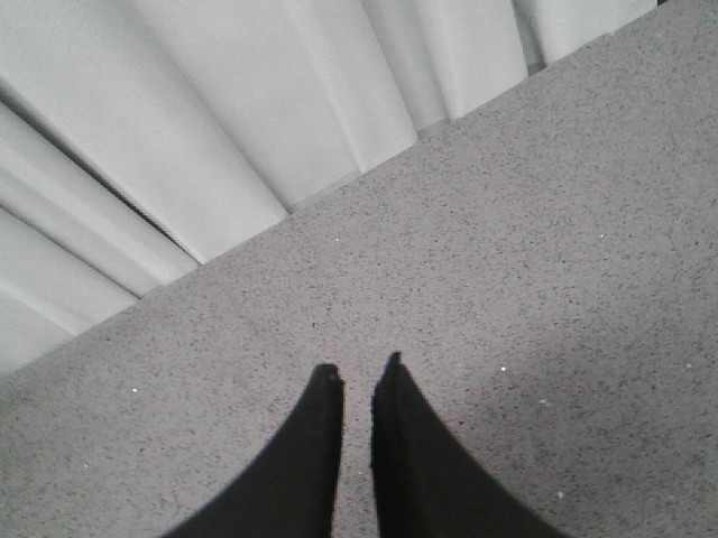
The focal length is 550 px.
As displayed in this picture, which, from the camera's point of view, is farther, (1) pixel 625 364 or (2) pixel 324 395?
(1) pixel 625 364

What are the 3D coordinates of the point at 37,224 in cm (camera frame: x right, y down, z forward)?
(-27.4, -1.9, 47.5)

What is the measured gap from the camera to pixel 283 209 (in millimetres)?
576

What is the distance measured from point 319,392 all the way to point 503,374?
13.74 inches

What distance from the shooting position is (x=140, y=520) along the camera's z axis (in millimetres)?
443

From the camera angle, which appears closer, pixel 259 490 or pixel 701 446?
pixel 259 490

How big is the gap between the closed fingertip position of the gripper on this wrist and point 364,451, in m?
0.015

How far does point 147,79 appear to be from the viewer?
0.416 metres

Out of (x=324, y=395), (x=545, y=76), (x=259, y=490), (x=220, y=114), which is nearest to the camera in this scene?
(x=259, y=490)

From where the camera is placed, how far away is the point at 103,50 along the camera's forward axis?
38.7 cm

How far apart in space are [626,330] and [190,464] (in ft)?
1.173

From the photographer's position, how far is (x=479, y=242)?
1.601ft

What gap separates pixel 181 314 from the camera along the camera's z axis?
54.5 centimetres

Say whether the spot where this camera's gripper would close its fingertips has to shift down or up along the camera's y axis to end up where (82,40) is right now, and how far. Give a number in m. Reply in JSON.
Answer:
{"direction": "up", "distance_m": 0.172}

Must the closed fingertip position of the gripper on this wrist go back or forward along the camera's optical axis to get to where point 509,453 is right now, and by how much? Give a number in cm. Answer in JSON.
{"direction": "forward", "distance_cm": 27.2}

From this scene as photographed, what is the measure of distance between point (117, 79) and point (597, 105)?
16.59 inches

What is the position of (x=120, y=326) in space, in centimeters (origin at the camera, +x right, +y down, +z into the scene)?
(-24.1, 8.1, 56.1)

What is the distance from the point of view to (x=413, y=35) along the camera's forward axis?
500mm

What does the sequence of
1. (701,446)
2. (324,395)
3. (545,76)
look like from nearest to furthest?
(324,395), (701,446), (545,76)

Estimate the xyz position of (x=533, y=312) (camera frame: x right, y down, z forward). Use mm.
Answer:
(137, 52, 438)

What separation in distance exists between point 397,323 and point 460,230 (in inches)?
4.12

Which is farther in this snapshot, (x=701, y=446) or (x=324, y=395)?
(x=701, y=446)

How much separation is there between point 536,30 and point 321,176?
26.1 cm

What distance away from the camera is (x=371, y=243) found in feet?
1.716

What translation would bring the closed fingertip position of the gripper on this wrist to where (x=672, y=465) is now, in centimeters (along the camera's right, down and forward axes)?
(19.9, 10.6, 23.9)

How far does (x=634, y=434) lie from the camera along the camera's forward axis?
0.371 m

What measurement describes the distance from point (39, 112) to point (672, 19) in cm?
58.1
